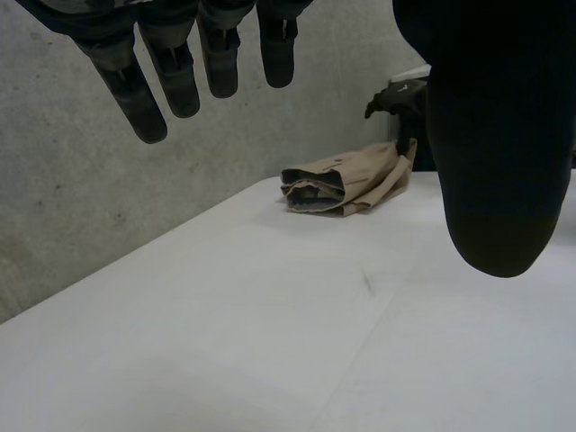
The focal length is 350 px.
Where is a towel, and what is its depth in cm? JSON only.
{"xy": [346, 184], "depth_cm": 59.3}
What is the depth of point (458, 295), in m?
0.36
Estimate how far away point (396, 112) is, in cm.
66.8
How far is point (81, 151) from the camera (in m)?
0.63
